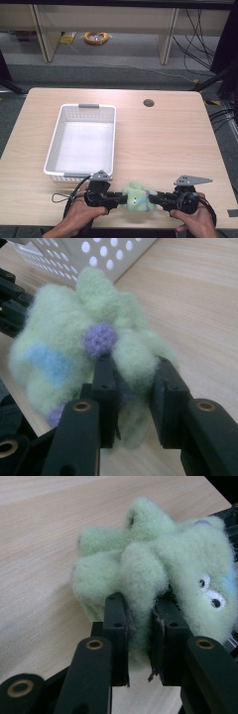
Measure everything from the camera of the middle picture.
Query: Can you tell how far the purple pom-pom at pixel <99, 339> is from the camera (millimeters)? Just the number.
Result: 89
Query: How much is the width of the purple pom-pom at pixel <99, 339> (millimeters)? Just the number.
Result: 14
